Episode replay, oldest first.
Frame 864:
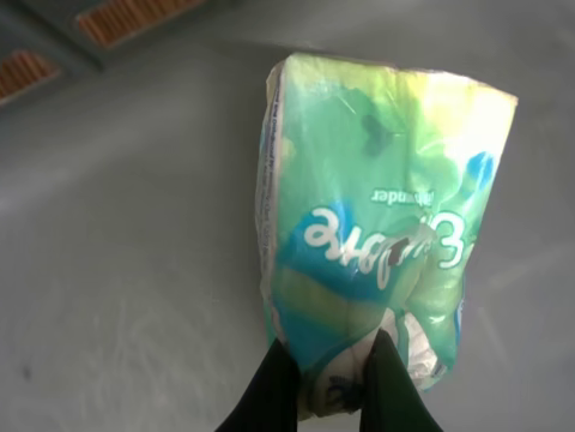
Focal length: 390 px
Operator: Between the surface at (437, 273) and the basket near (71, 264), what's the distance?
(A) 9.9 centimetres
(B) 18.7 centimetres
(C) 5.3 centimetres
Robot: A
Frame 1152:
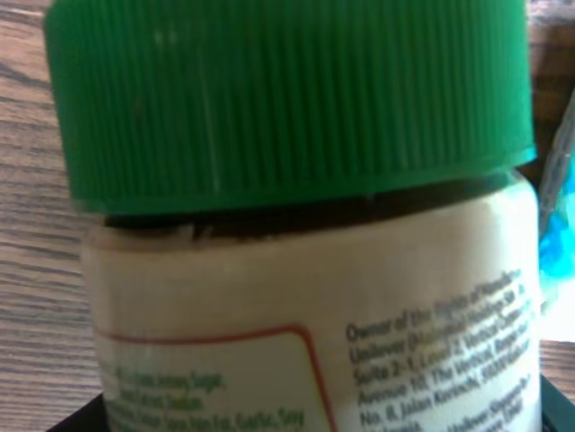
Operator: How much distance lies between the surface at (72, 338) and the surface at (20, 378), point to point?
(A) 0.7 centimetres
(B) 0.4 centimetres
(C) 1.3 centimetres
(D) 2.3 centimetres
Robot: D
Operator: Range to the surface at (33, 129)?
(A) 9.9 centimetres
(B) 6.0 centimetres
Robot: A
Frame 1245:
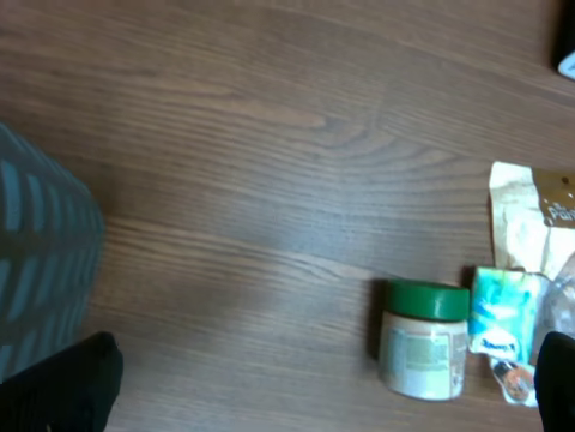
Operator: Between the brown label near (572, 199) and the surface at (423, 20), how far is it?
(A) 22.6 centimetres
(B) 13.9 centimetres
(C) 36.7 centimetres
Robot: A
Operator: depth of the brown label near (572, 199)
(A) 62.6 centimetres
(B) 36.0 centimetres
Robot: B
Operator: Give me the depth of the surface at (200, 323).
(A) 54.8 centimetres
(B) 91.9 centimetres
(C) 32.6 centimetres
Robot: C
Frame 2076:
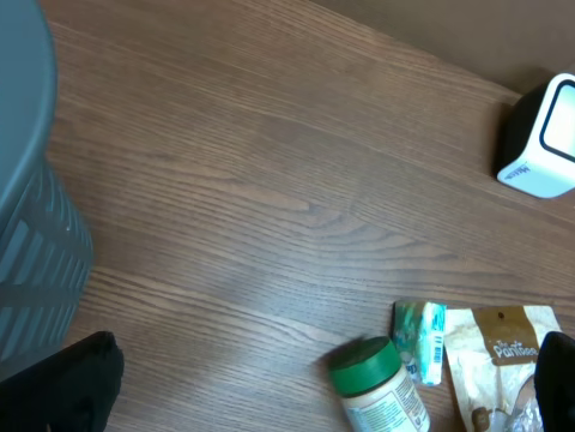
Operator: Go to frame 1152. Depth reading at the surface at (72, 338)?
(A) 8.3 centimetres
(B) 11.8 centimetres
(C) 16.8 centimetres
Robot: B
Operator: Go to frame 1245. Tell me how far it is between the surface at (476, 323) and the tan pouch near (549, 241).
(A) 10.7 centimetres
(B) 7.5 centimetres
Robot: A
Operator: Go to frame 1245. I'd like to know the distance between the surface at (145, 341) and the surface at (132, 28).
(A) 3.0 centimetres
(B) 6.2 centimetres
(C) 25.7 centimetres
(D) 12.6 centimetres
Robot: C
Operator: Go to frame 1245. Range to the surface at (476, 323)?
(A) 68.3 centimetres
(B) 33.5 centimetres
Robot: B
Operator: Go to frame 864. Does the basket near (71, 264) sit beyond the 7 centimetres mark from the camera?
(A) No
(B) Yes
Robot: B
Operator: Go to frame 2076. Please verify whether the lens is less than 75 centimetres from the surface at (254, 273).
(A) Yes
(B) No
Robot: A
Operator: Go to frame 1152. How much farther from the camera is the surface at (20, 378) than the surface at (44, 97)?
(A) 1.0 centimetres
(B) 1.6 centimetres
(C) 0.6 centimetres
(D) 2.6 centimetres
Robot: D
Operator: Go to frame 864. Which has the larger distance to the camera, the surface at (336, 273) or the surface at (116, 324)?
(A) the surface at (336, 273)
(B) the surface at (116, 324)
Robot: B
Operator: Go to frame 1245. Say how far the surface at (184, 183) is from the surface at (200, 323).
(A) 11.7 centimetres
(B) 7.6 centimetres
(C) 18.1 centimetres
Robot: A
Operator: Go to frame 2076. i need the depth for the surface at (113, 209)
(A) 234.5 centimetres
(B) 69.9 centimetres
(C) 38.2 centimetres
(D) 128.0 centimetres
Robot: C
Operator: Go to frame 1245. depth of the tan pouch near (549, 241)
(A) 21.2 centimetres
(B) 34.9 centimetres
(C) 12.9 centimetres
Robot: B
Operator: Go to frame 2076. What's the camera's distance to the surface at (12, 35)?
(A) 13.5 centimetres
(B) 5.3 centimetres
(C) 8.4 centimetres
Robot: A
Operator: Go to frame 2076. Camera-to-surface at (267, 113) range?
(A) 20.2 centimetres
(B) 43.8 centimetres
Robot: B
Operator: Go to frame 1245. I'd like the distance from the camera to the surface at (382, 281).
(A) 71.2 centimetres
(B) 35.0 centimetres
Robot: B
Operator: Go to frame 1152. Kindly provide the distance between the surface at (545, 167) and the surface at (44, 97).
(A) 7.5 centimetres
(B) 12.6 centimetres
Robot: B
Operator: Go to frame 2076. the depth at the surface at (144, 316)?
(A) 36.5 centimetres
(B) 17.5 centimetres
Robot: A
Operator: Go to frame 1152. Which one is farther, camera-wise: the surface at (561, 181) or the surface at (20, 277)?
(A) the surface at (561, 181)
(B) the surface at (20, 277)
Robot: B
